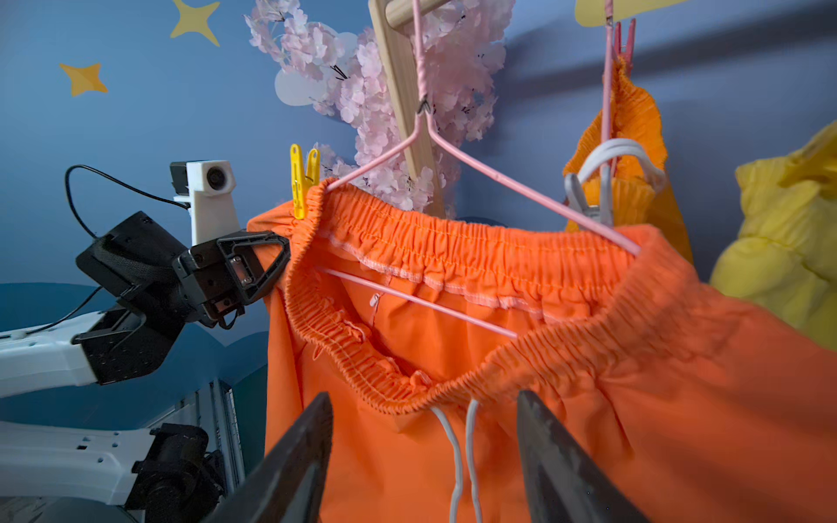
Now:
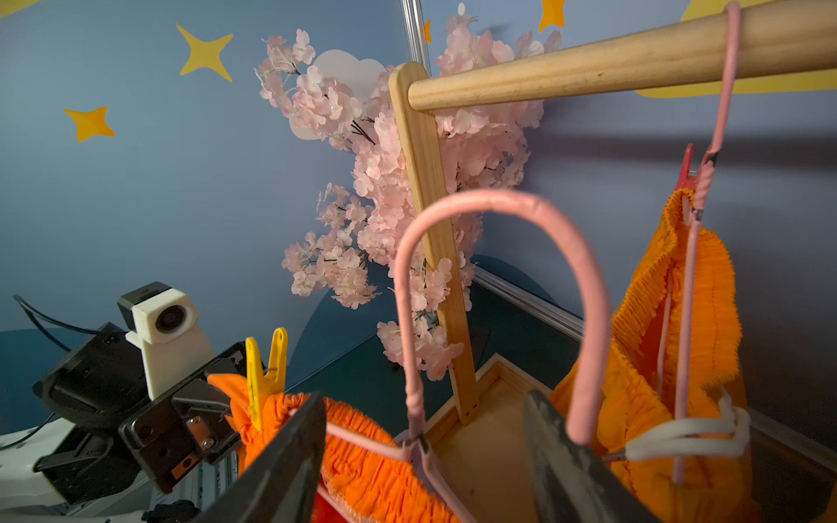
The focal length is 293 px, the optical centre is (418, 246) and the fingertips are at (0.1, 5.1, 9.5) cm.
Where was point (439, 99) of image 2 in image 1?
[410, 6]
